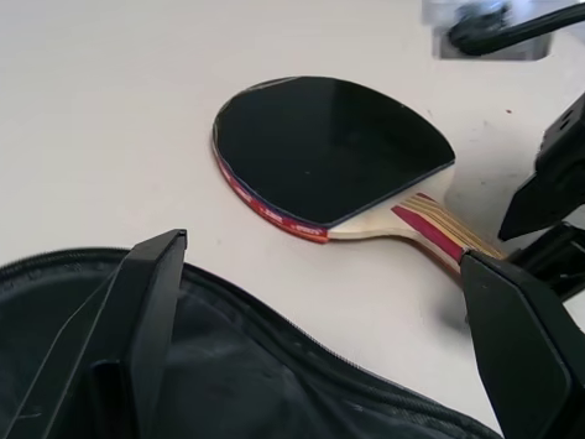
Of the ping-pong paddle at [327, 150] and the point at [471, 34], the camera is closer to the point at [471, 34].
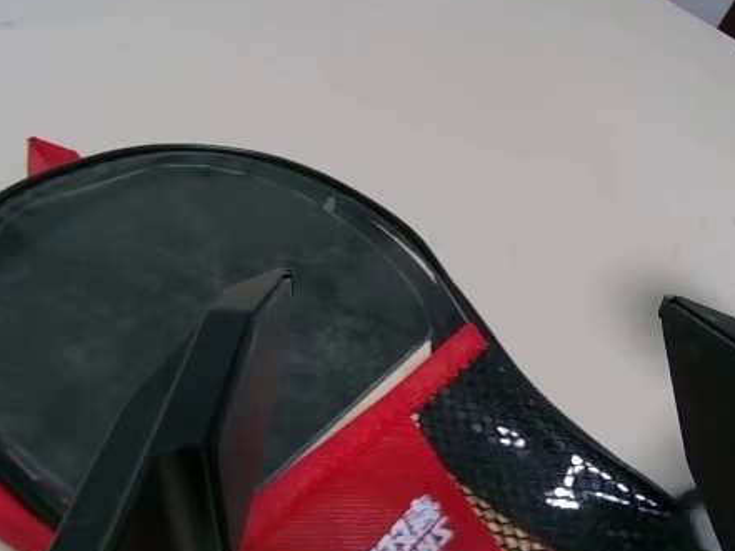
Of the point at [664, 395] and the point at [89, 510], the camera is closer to the point at [89, 510].
